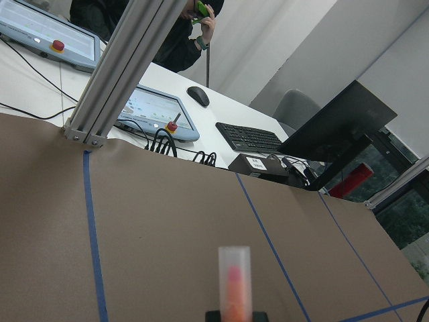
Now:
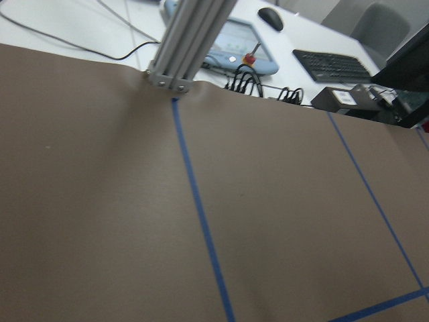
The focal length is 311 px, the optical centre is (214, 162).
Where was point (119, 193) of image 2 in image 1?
[14, 228]
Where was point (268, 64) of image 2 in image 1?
[190, 132]
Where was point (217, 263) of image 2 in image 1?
[104, 296]
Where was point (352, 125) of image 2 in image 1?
[258, 185]
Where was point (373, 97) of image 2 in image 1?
[284, 166]
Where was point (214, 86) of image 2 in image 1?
[130, 144]
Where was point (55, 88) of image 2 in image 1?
out of view
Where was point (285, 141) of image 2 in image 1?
[191, 194]
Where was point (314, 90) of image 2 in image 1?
[231, 156]
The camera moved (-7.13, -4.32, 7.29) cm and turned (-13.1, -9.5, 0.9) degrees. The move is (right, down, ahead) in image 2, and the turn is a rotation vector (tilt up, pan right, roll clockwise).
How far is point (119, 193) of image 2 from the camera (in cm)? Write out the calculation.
In image 1: (14, 228)
Lens distortion: small
Without the rotation = (14, 228) rotated by (13.1, 9.5, -0.9) degrees = (84, 156)
Disparity in y = 156 - 193 = -37 px
Pixels from centre = 156 - 162 = -6 px
Depth = (focal length * move down - pixels from centre * move ahead) / disparity = (311 * (-4.32) - (-6) * 7.29) / (-37) = (-1343.52 - (-43.74)) / (-37) = -1299.78 / (-37) = 35.1 cm
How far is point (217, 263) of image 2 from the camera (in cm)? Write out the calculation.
In image 1: (104, 296)
Lens distortion: small
Without the rotation = (104, 296) rotated by (13.1, 9.5, -0.9) degrees = (166, 215)
Disparity in x = 166 - 217 = -51 px
Pixels from centre = 166 - 214 = -48 px
Depth = (focal length * move right - pixels from centre * move ahead) / disparity = (311 * (-7.13) - (-48) * 7.29) / (-51) = (-2217.43 - (-349.92)) / (-51) = -1867.51 / (-51) = 36.6 cm
